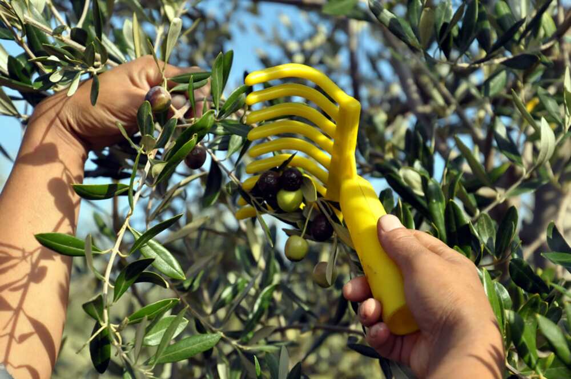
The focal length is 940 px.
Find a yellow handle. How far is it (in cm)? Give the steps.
Location: (374, 254)
Endpoints: (350, 181), (403, 334)
Apparent span = sqrt((403 - 350)^2 + (334 - 181)^2) = 162 px
Actual span: about 11.4 cm
Depth = focal length * actual span / apparent span = 940 * 11.4 / 162 = 66.1 cm
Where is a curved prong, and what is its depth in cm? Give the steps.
Location: (298, 73)
Endpoints: (250, 72), (352, 97)
Apparent span = sqrt((352 - 250)^2 + (97 - 72)^2) = 105 px
Actual span: about 7.9 cm
Depth = focal length * actual span / apparent span = 940 * 7.9 / 105 = 70.7 cm
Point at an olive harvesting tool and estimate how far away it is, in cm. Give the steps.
Location: (329, 177)
Endpoints: (270, 68), (414, 330)
Apparent span = sqrt((414 - 270)^2 + (330 - 68)^2) = 299 px
Actual span: about 22.4 cm
Depth = focal length * actual span / apparent span = 940 * 22.4 / 299 = 70.4 cm
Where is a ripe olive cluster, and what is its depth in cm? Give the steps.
Location: (288, 202)
Endpoints: (271, 169), (328, 286)
Apparent span = sqrt((328 - 271)^2 + (286 - 169)^2) = 130 px
Actual span: about 9.9 cm
Depth = focal length * actual span / apparent span = 940 * 9.9 / 130 = 71.6 cm
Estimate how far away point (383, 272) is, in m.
0.648
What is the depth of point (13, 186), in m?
0.722
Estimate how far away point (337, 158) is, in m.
0.704
